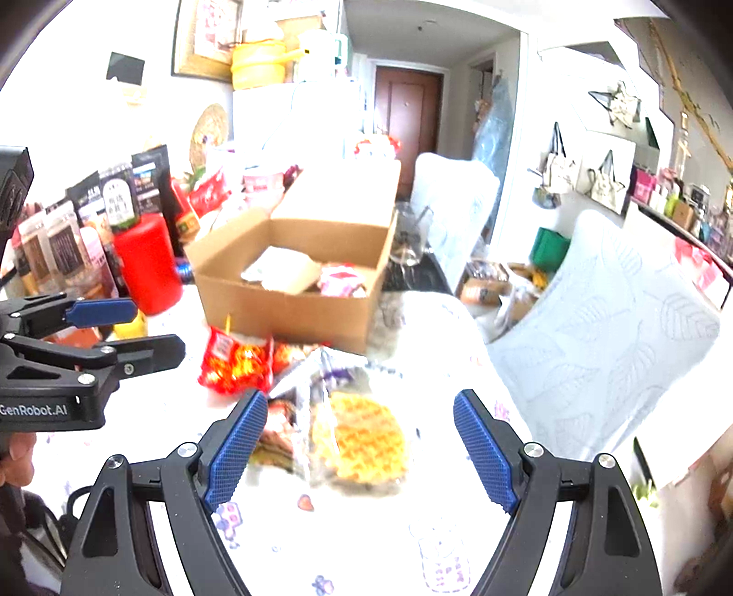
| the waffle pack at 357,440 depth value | 213 millimeters |
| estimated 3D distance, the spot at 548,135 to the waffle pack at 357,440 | 2164 millimeters |
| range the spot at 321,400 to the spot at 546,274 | 2190 millimeters |
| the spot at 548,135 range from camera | 1335 millimeters |
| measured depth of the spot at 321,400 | 240 millimeters |
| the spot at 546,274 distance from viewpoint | 1821 millimeters |
